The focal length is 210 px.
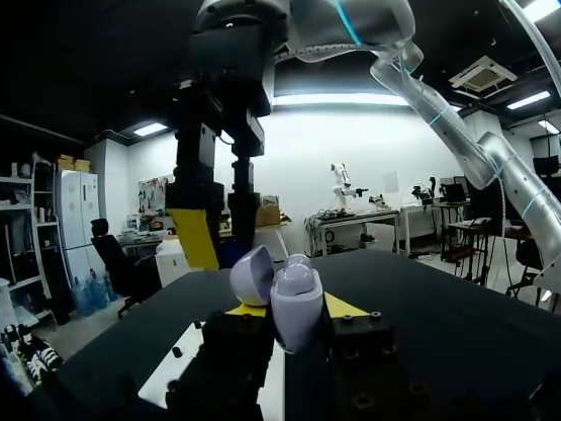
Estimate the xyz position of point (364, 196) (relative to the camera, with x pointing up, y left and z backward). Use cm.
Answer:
(19.0, -113.7, -274.7)

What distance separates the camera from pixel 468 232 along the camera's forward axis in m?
0.680

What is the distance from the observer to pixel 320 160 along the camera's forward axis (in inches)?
122.97

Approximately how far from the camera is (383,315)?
0.883ft

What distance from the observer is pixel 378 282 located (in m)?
0.397

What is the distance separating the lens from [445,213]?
253.4 cm

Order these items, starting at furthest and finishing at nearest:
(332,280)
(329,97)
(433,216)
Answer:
1. (433,216)
2. (329,97)
3. (332,280)

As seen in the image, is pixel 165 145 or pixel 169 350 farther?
pixel 165 145

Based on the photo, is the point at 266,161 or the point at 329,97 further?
the point at 266,161

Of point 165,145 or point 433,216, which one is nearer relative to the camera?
point 433,216

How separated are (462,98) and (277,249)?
14.749 feet

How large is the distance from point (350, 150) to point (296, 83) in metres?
1.340

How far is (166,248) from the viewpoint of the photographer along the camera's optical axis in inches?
78.87

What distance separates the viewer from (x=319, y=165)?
10.237 ft

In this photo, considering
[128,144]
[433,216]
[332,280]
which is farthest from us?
[128,144]

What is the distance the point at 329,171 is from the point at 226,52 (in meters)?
3.130

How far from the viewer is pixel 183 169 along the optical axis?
9.7cm

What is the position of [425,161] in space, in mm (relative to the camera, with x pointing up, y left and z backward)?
(887, -2515, -3057)

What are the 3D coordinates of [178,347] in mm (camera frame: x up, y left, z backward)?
(-177, 140, -215)

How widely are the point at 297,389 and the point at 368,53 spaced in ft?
12.010

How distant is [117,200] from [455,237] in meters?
5.548

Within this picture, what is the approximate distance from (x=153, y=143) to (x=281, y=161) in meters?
2.378

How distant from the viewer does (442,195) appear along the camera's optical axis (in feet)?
9.168
